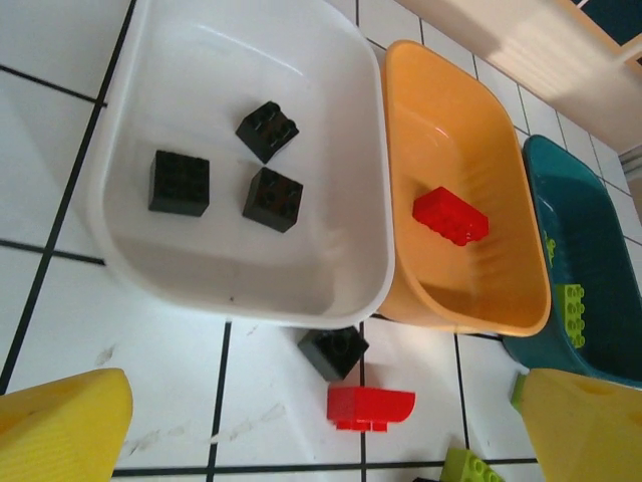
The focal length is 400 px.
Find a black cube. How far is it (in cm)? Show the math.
Location: (275, 195)
Endpoints: (250, 190), (298, 210)
Apparent size = √((298 − 250)² + (210 − 190)²) = 52 px
Actual size ≈ 3.4 cm
Distance from the camera = focal length × actual size / apparent size = 400 × 3.4 / 52 = 26.2 cm
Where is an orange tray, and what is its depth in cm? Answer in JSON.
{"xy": [451, 133], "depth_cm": 42.0}
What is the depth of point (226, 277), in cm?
24.5
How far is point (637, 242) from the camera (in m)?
0.630
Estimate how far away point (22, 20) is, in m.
0.236
